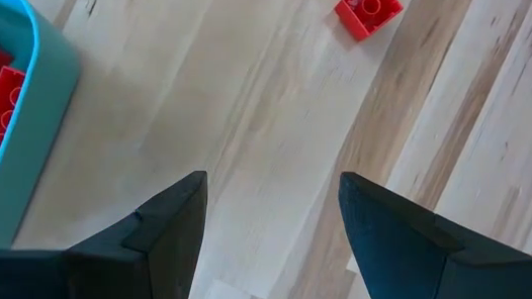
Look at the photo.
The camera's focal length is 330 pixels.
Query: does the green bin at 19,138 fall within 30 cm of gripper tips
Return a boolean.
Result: true
